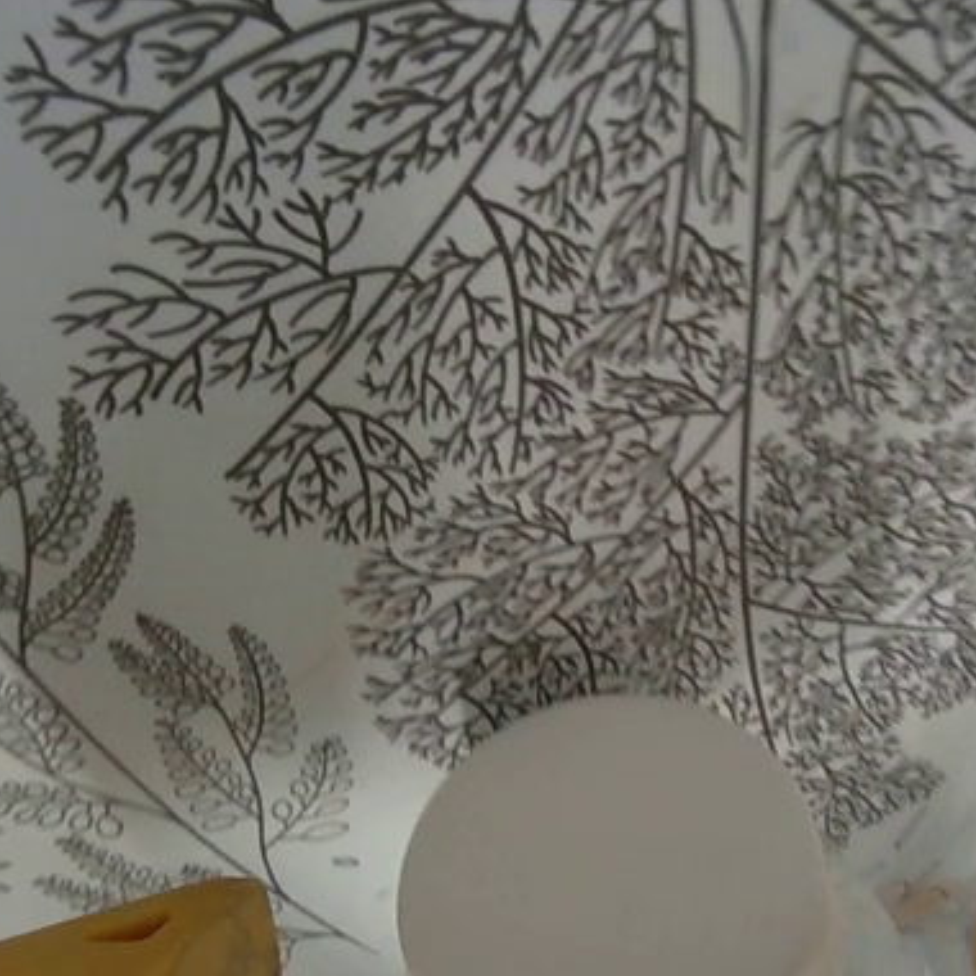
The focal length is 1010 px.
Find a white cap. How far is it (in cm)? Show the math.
Position in the image: (620, 923)
Edge pixels: (401, 929), (838, 929)
Size in the image = 838 − 401 = 437 px
True size ≈ 3.8 cm
Distance from the camera = focal length × true size ÷ size in the image = 1010 × 3.8 ÷ 437 = 8.8 cm
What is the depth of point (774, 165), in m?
0.078
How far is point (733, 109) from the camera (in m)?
0.074
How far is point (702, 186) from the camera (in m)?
0.077
